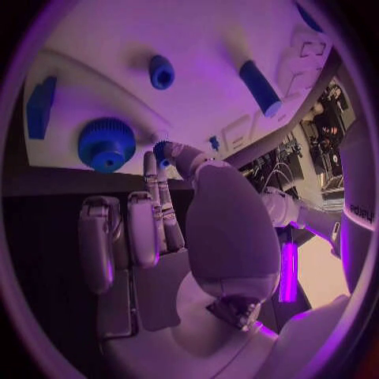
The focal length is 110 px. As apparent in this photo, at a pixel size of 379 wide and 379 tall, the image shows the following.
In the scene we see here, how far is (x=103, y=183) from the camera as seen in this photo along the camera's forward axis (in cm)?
18.1

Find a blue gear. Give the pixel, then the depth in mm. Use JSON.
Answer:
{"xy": [107, 143], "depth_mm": 79}

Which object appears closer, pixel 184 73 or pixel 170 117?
pixel 184 73

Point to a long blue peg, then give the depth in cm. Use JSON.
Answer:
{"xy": [260, 88], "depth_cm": 5.6}

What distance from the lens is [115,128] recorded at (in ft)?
0.25

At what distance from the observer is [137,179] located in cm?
23.3

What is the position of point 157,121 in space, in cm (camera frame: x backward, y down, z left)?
(-10.8, -6.0, 3.2)

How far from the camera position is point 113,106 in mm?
68

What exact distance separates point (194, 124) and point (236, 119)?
3.06 inches

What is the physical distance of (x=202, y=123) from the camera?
0.14 metres

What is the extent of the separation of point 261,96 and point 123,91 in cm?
10.7

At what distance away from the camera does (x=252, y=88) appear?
0.06 m

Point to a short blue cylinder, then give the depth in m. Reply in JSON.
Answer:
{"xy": [162, 72], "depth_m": 0.053}

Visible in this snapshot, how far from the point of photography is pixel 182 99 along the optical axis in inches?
3.48

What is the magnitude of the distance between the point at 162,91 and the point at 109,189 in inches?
8.63

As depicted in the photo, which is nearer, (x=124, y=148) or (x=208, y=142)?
(x=124, y=148)

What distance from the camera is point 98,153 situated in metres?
0.08

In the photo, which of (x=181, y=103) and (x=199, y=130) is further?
(x=199, y=130)

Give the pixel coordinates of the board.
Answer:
(205,40)

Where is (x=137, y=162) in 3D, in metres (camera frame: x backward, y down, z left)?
(-0.161, -0.035, 0.079)

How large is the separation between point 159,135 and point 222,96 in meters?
0.09
